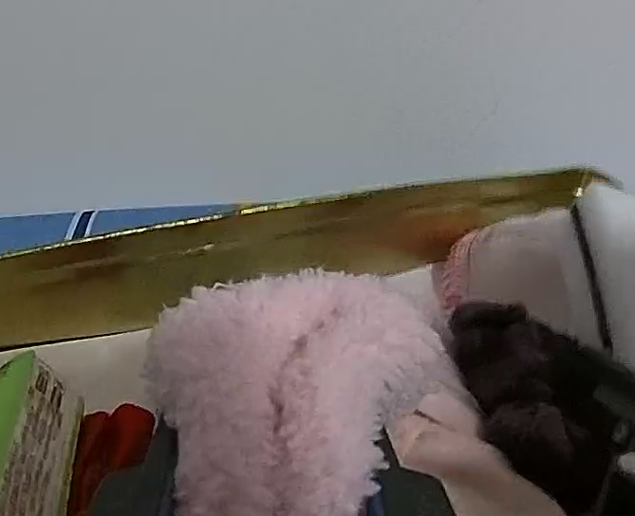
The open gold tin @ x=163, y=267 has a depth from the camera of 182 mm.
Looking through the camera, the pink fluffy cloth @ x=279, y=379 is about 100 mm away.
Along the optical axis, pixel x=425, y=151 is offset behind pixel x=267, y=294 by 166 mm.
Pixel x=576, y=222 has a depth from the camera of 151 mm.
The camera sees pixel x=304, y=434 at a depth of 92 mm.
Seen from the camera, pixel x=259, y=411 lies at a depth of 95 mm.
